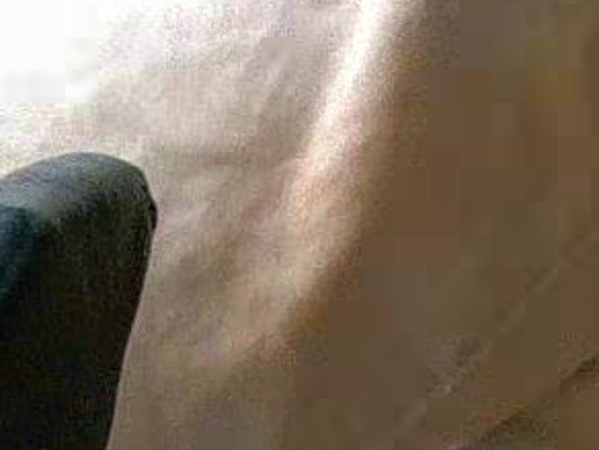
Q: What's the distance from my viewpoint to the spot at pixel 595,212?
(a) 0.089 m
(b) 0.188 m
A: b
Q: How far is the spot at pixel 46,438 from me, looking through this camera?
(a) 0.074 m
(b) 0.043 m
(c) 0.025 m
(d) 0.015 m
A: a
Q: Tell me how far it is between the spot at pixel 226,298 and the spot at pixel 595,212.
(a) 0.163 m
(b) 0.090 m
(c) 0.296 m
A: b
Q: Find the real distance, not the image one, between the spot at pixel 40,91 and the spot at pixel 46,438.
(a) 0.115 m
(b) 0.059 m
A: a
